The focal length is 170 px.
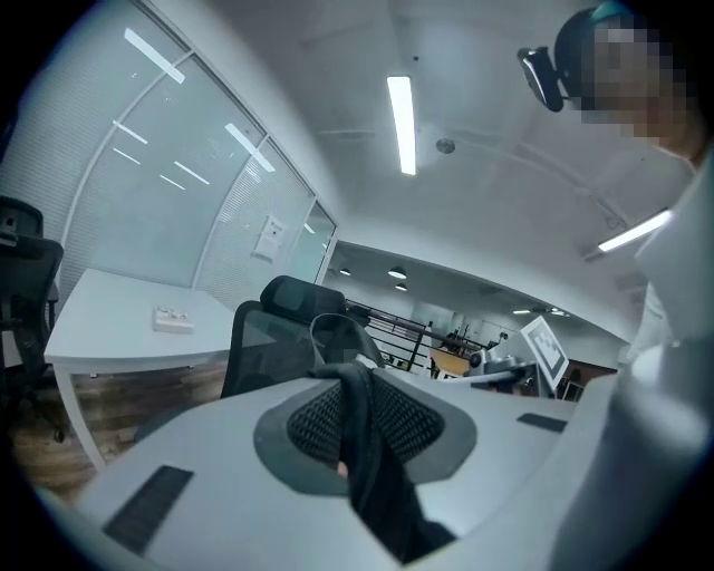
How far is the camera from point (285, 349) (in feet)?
1.986

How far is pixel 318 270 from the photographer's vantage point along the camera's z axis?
2976 millimetres

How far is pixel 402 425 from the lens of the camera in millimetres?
72

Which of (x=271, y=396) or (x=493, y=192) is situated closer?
(x=271, y=396)

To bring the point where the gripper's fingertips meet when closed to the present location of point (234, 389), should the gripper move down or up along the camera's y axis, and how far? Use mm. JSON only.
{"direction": "down", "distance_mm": 338}

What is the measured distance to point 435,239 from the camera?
2616 mm

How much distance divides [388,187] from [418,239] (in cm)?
119.6

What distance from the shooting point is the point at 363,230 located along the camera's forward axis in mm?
3025

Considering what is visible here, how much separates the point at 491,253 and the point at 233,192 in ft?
11.480

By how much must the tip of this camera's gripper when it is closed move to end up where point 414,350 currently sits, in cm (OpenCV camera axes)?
(89.4, 98.1, 240.3)

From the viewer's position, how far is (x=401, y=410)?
75 millimetres

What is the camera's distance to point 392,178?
2681mm

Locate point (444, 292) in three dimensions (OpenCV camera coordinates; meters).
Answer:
(2.499, 0.190, 4.534)

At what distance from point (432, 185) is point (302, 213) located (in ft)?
7.426

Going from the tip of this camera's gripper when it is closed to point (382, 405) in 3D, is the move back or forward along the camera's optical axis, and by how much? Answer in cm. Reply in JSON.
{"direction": "back", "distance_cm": 2.0}

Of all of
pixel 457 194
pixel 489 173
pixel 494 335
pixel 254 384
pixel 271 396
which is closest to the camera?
pixel 271 396

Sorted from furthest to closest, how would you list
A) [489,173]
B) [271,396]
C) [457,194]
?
[457,194], [489,173], [271,396]

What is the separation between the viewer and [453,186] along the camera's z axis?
2449 mm

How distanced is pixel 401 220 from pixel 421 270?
190.3 cm

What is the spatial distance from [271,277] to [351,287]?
291.8 cm

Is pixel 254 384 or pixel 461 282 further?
pixel 461 282

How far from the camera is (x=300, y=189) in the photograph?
76.12 inches

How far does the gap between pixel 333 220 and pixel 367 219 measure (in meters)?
0.649

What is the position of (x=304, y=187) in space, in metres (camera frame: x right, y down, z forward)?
(-0.709, -1.297, 1.972)

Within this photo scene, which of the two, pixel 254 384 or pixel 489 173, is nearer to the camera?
pixel 254 384

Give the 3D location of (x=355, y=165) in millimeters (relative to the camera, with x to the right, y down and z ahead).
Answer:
(-46, -2121, 2577)

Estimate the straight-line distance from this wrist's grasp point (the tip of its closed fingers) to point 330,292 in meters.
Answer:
0.611
